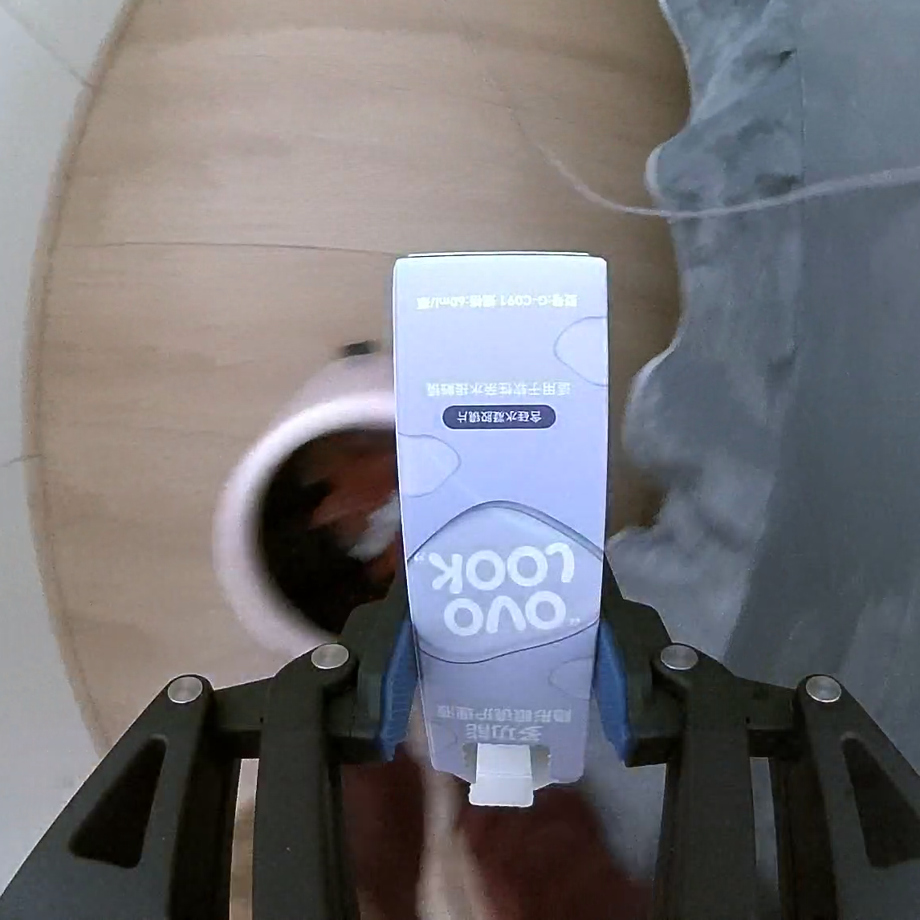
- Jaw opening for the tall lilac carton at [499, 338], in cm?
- 3.6 centimetres.
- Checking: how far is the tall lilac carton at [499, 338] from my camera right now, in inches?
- 3.3 inches.
